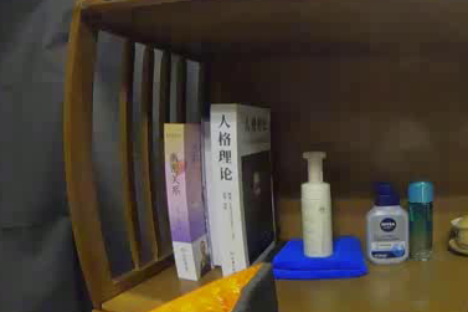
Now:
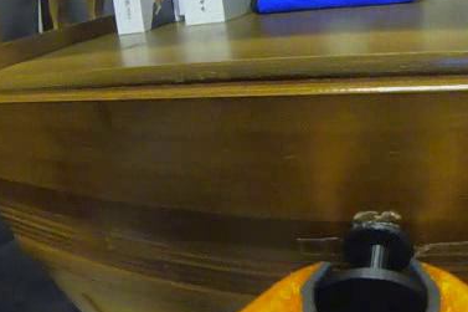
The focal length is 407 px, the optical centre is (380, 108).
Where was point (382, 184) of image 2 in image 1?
out of view
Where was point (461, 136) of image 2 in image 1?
out of view
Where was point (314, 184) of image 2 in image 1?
out of view
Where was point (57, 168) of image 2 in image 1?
out of view
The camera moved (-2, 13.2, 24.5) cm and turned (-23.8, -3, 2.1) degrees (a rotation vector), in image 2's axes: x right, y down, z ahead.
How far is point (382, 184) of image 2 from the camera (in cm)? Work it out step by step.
Same point in image 1: out of view, so can't triangulate
Estimated depth ≈ 15.6 cm
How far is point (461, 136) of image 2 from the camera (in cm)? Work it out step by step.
Same point in image 1: out of view, so can't triangulate
Estimated depth ≈ 14.7 cm
